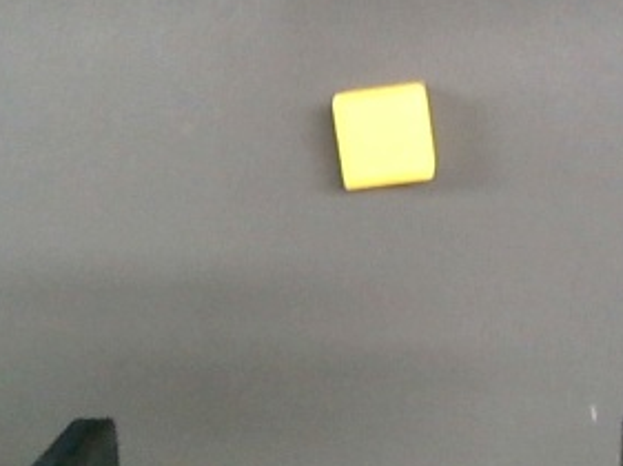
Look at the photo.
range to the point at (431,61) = 49.7cm
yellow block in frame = yes
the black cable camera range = not in the image
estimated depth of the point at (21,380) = 57.0cm
